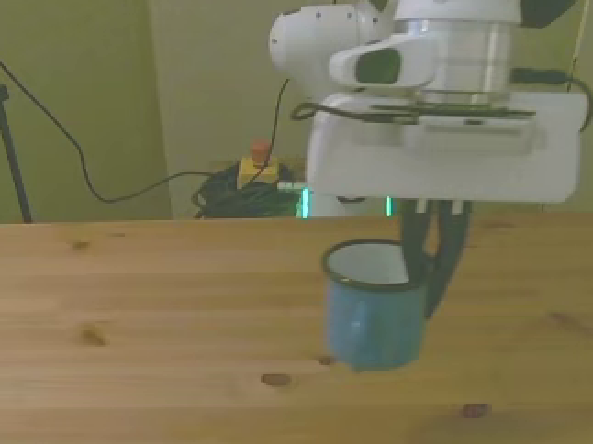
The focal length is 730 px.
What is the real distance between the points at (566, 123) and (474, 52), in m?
0.097
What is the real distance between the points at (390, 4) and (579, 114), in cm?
16.3
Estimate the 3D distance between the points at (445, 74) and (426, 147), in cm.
5.7
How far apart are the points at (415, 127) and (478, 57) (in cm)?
6.5
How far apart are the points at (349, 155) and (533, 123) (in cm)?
13.5
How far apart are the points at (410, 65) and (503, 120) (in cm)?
8.6
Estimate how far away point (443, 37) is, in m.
0.487
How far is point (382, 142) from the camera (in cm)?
52.9
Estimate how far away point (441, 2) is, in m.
0.485
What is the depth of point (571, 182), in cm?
53.9
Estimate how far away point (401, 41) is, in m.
0.512
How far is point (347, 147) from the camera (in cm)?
52.9
